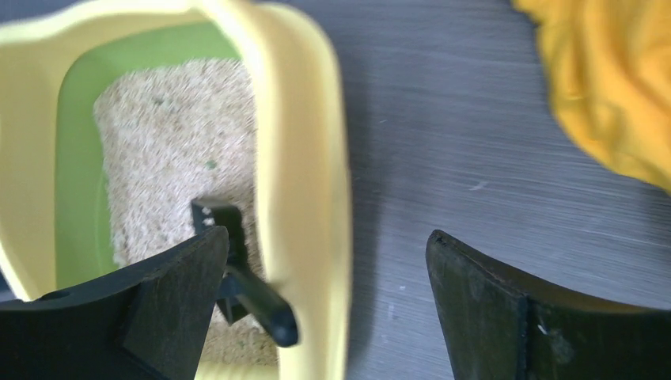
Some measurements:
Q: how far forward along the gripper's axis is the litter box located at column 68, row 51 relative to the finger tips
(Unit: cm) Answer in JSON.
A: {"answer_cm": 20}
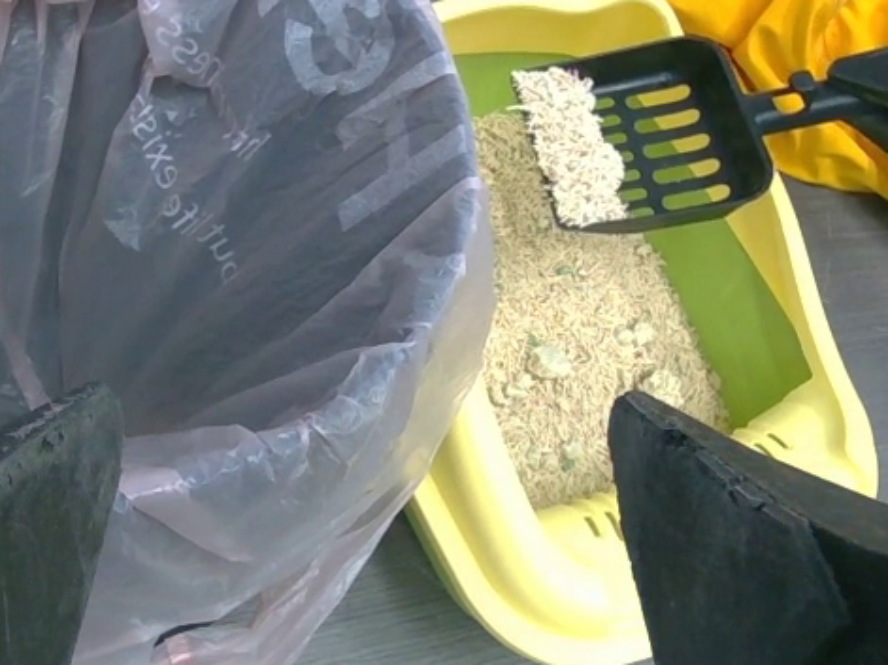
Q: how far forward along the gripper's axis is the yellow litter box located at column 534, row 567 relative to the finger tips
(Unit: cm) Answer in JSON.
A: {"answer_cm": 5}
